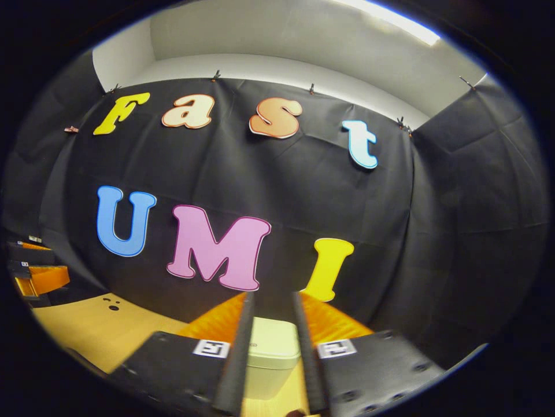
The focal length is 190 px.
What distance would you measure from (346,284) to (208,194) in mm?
634

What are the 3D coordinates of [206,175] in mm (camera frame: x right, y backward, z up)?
(-244, -603, 130)

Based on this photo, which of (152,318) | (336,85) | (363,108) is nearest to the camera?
(152,318)

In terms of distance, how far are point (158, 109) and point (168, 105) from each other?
4.8 centimetres

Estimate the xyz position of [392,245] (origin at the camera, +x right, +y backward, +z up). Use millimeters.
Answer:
(469, -640, -164)

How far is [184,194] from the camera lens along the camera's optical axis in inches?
23.16

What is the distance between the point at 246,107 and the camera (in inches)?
26.41

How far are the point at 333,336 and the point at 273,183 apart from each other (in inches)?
23.13

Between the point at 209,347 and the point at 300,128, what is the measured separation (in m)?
0.765

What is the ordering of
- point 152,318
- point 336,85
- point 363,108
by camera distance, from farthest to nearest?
point 336,85 > point 363,108 > point 152,318

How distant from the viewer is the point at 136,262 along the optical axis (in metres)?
0.545

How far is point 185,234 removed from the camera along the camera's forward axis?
576 millimetres

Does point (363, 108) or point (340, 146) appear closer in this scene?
point (340, 146)

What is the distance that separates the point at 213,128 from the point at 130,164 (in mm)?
372

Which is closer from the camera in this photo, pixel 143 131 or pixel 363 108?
pixel 143 131

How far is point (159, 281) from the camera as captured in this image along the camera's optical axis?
1.853ft

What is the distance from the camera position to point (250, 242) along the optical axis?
0.599 metres

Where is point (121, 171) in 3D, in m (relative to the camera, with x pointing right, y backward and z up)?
(-0.608, -0.522, 0.175)

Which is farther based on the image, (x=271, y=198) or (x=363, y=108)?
(x=363, y=108)

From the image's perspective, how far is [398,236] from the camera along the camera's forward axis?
643mm

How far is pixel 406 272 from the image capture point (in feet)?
1.873

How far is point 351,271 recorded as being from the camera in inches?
25.04

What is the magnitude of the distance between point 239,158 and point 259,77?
0.657 meters
